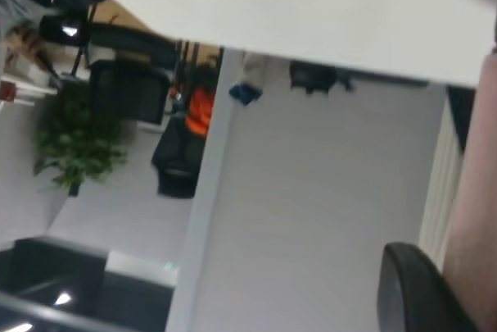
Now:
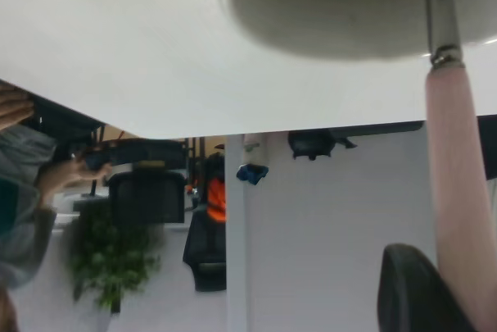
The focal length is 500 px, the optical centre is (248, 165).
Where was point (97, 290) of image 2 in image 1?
[59, 170]
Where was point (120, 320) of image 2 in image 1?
[76, 203]
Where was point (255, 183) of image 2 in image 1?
[246, 103]
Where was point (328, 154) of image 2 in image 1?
[326, 92]
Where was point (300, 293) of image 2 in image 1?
[264, 219]
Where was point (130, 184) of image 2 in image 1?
[112, 73]
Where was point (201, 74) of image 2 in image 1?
out of view
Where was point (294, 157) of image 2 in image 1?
[291, 87]
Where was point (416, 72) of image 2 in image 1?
[474, 31]
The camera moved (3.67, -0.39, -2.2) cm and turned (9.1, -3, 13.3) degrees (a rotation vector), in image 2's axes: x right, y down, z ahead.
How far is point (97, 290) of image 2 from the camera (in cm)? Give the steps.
Same point in image 1: (59, 170)
Lens distortion: small
With the camera's turn undone = (59, 170) rotated by (-9.1, 3, -13.3) degrees = (100, 290)
Disparity in x = 100 - 97 = 3 px, too small to triangulate
Estimated depth ≈ 607.0 cm
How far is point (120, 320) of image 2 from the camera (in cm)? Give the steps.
Same point in image 1: (76, 203)
Lens distortion: small
With the camera's turn undone = (76, 203) rotated by (-9.1, 3, -13.3) degrees = (123, 319)
Disparity in x = 123 - 120 = 3 px, too small to triangulate
Estimated depth ≈ 614.5 cm
